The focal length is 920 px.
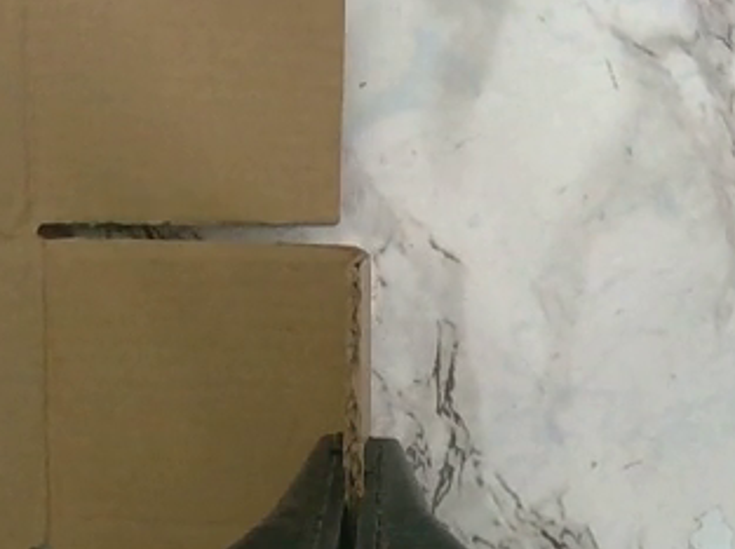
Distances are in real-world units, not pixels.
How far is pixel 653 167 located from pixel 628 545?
0.293 ft

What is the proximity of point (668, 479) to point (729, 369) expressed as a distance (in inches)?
1.21

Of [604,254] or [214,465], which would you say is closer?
[214,465]

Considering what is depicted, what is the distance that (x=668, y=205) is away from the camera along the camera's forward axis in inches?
8.50

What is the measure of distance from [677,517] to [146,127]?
0.15m

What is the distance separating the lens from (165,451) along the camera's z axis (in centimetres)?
18.1

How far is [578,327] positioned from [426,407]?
0.04 meters

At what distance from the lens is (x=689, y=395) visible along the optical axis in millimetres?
216

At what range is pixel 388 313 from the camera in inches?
7.96

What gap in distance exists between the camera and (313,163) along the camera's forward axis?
0.19m

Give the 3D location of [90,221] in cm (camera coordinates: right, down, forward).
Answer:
(-5.4, -1.0, 18.3)

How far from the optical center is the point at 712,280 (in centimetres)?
21.8

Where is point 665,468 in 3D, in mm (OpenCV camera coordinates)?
(71, 46, 214)

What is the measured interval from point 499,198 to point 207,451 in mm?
84

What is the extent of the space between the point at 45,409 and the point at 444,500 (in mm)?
87

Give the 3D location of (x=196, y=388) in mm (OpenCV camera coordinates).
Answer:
(-33, 22, 181)

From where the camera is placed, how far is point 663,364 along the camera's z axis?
0.21 meters

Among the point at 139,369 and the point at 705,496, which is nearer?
the point at 139,369

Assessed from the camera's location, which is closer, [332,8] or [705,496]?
[332,8]

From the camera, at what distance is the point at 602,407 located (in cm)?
21.1

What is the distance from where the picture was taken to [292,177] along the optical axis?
190 millimetres
